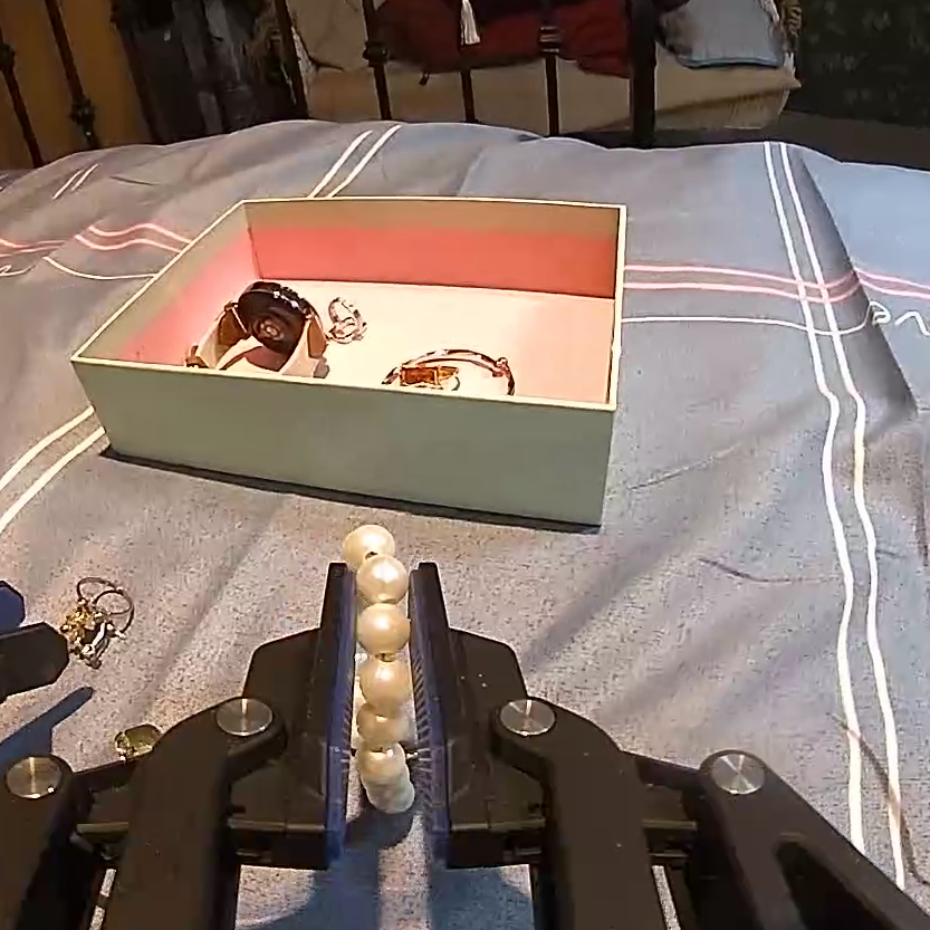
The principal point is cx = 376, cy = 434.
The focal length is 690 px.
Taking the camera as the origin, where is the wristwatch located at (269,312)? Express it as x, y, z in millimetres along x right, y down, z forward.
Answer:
(-45, -41, 292)
